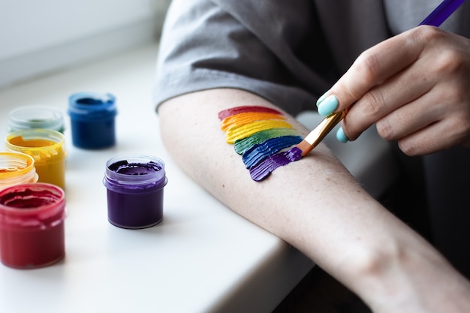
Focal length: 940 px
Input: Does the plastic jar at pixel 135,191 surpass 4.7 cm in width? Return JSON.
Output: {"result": false}
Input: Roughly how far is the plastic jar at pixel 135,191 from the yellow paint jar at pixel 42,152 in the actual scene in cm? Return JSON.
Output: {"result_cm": 6.7}
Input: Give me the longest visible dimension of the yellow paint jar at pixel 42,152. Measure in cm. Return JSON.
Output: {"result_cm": 3.9}
